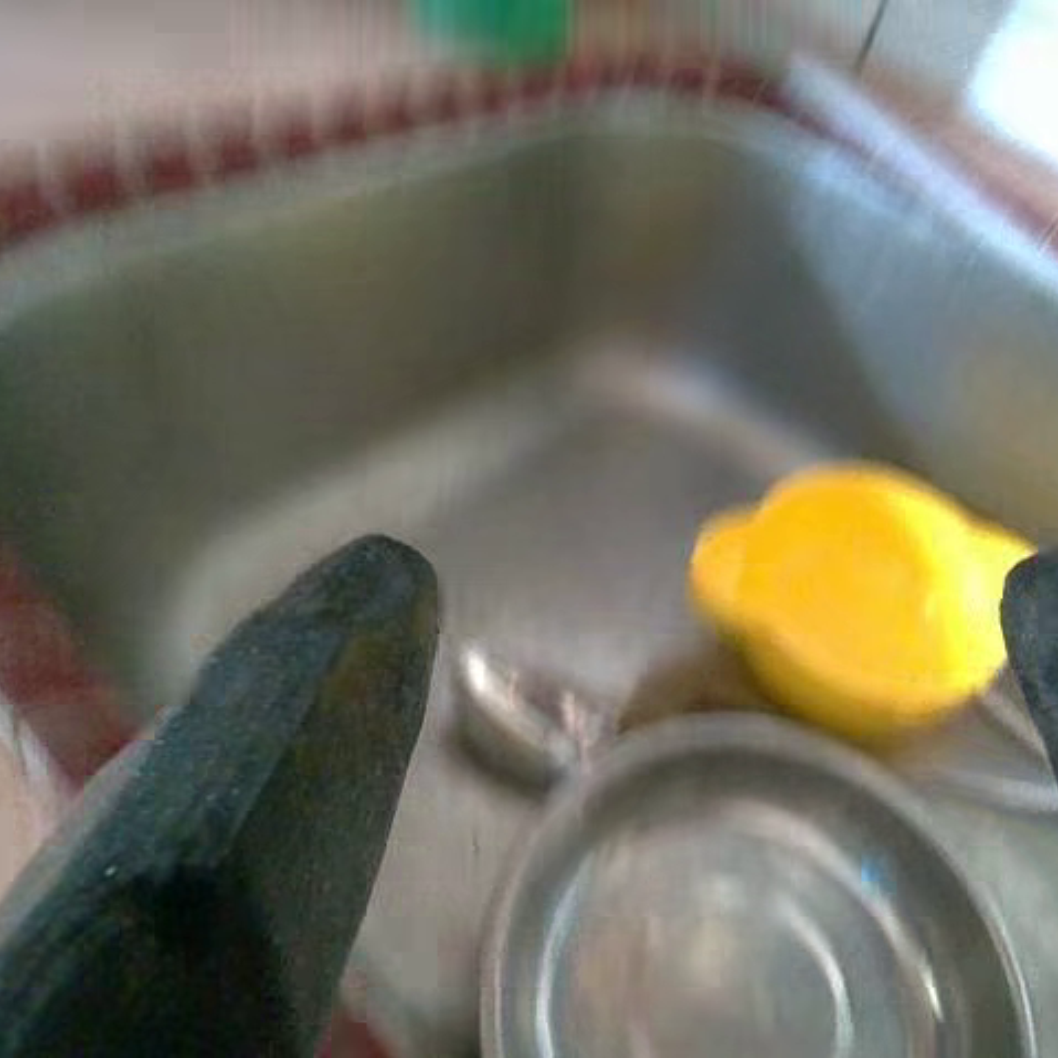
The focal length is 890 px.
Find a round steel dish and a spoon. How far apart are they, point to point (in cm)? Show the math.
Round steel dish: pixel (758, 937), depth ≈ 28.8 cm
Spoon: pixel (511, 716), depth ≈ 30.6 cm
Gap across the image ≈ 10.7 cm
Depth gap = 30.6 - 28.8 = 1.8 cm
Total distance = sqrt(gap across the image^2 + depth gap^2) = sqrt(10.7^2 + 1.8^2) = 10.9 cm
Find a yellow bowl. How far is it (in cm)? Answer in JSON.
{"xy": [860, 584], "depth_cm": 34.8}
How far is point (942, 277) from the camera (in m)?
0.336
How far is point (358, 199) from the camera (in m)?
0.287
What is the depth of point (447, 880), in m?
0.292
